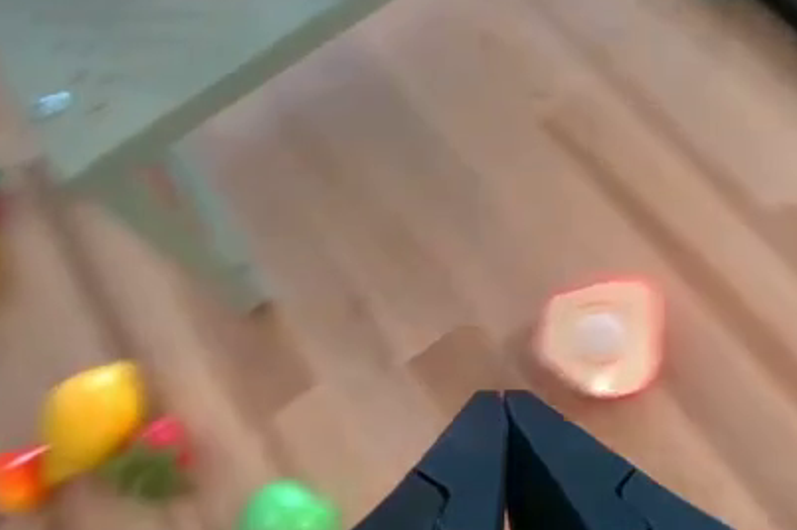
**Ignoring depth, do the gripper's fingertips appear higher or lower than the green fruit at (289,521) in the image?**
In the image, the gripper's fingertips appear higher than the green fruit at (289,521).

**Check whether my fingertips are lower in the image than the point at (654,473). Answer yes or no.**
No.

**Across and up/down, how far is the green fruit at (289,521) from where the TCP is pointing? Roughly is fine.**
3 inches left and 5 inches down to line up with the green fruit at (289,521).

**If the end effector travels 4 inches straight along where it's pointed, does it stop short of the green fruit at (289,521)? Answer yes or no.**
yes

